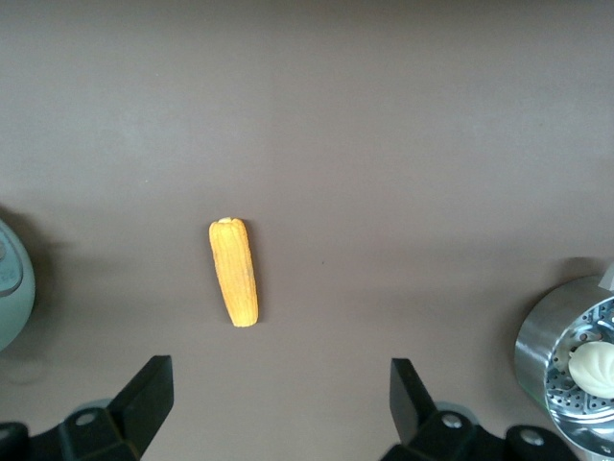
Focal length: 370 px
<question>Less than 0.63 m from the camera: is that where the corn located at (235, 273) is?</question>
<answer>Yes.</answer>
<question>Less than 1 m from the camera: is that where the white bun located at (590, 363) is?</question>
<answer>Yes.</answer>
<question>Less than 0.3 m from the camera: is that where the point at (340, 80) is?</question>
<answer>No.</answer>
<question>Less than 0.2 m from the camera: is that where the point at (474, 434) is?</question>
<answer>Yes.</answer>
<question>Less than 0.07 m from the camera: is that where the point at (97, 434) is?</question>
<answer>No.</answer>
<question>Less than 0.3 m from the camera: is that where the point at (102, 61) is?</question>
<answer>No.</answer>
